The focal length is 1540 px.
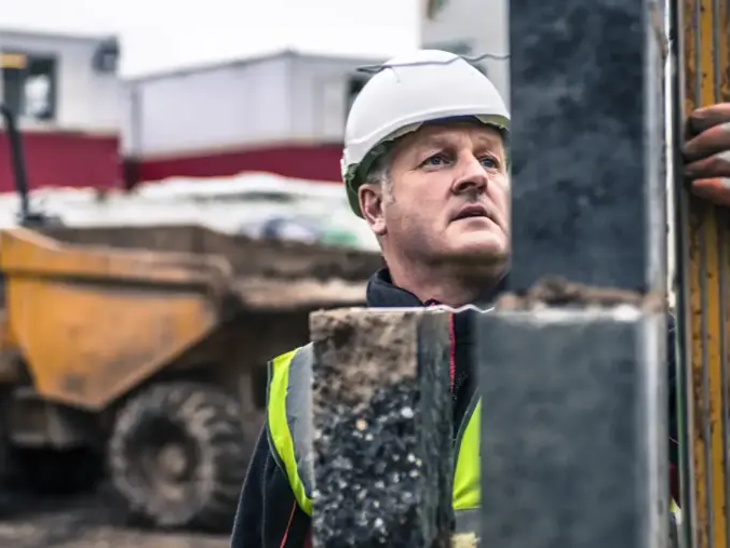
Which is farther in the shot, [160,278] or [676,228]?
[160,278]

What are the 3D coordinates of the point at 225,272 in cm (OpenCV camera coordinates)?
(-78, -1, 857)

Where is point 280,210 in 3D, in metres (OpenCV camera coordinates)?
(-0.85, -0.64, 15.53)

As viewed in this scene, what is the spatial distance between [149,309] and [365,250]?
4.47ft

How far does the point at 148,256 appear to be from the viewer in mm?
8837

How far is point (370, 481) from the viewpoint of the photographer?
1.39 m

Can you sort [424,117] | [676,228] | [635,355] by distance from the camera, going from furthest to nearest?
[424,117], [676,228], [635,355]

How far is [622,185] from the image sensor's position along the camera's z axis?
4.18 feet

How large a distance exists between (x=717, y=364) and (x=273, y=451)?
2.28ft

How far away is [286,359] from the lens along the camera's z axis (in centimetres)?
212

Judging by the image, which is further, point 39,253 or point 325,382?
point 39,253

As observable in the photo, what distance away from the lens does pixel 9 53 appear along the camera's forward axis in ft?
68.5

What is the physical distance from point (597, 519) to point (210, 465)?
23.4 ft

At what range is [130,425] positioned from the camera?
864 centimetres

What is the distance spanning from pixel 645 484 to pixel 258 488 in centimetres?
99

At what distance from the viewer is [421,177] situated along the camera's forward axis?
2119 mm

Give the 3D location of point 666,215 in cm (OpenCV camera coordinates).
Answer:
(28, -5, 143)

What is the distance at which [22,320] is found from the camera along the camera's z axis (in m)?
9.33

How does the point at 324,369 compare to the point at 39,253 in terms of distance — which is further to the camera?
the point at 39,253

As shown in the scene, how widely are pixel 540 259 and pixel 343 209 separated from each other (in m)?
13.1

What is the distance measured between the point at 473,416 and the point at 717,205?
0.44 m

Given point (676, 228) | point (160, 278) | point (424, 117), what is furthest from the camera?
point (160, 278)

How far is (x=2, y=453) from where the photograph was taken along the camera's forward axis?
9.32m
